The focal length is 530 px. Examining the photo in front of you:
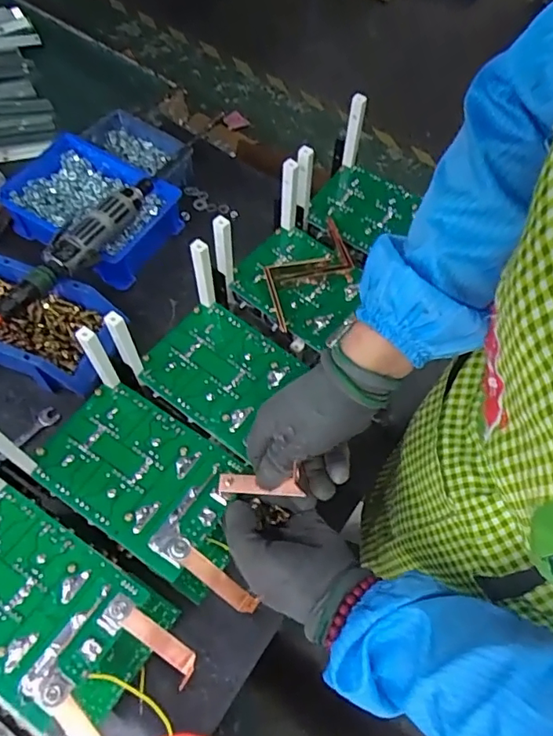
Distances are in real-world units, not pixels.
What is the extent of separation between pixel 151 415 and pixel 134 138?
1.647ft

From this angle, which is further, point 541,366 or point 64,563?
point 64,563

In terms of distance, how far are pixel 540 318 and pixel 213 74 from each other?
79.77 inches

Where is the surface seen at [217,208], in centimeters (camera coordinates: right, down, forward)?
(-8.4, -23.0, 77.4)

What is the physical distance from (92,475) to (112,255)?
1.076ft

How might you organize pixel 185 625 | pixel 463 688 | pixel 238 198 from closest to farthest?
1. pixel 463 688
2. pixel 185 625
3. pixel 238 198

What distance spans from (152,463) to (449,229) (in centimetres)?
30.2

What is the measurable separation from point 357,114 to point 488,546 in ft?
1.494

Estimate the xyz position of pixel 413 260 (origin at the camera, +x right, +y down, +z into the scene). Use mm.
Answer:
(93, -73, 358)

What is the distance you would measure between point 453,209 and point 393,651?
293 mm

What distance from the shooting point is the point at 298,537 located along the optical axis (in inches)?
16.67

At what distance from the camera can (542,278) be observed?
0.224 meters

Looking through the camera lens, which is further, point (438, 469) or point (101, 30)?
point (101, 30)

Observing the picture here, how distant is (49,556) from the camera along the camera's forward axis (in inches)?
16.44

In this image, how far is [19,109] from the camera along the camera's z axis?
2.729ft

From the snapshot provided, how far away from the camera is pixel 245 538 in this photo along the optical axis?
403mm

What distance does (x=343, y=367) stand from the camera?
379mm

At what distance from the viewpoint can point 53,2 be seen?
7.199 feet

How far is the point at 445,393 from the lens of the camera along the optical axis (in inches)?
18.04

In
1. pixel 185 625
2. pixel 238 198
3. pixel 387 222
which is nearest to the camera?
pixel 185 625

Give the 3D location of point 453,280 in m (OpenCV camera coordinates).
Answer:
(0.121, -0.059, 0.356)

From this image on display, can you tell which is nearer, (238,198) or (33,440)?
(33,440)

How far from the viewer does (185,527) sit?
0.432m
